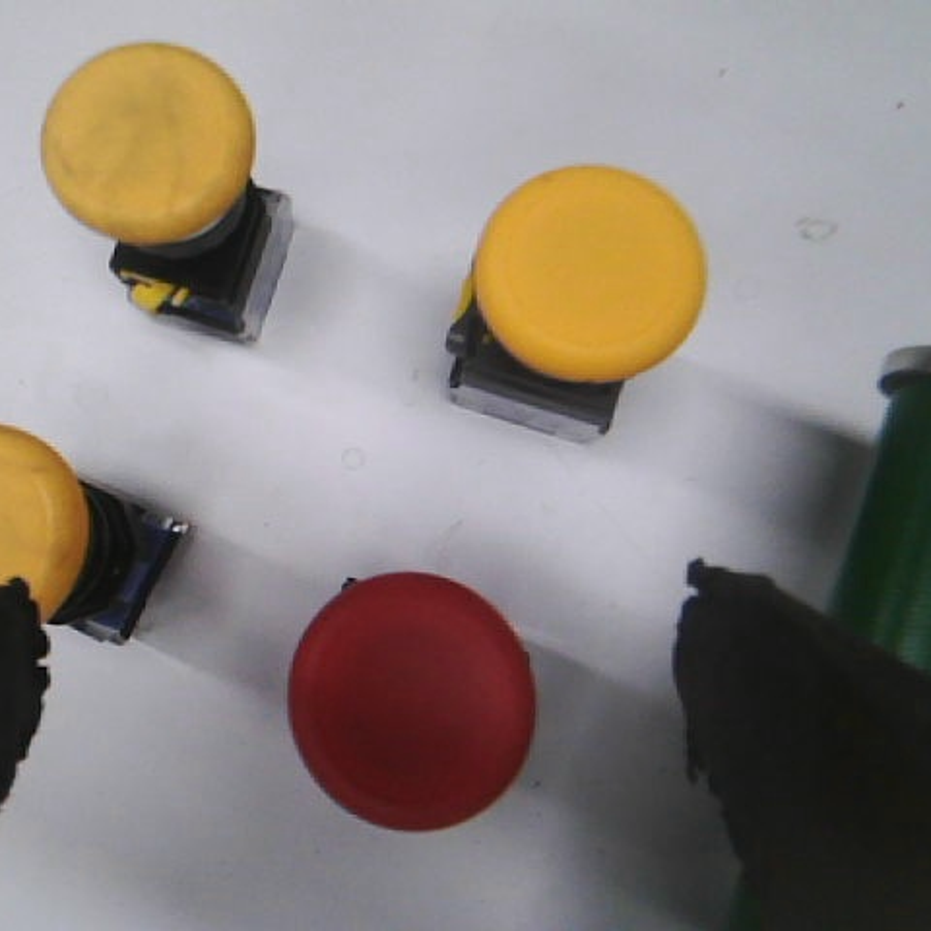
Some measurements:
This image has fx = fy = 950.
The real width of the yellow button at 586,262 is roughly 4 centimetres.
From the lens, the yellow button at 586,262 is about 16 centimetres away.
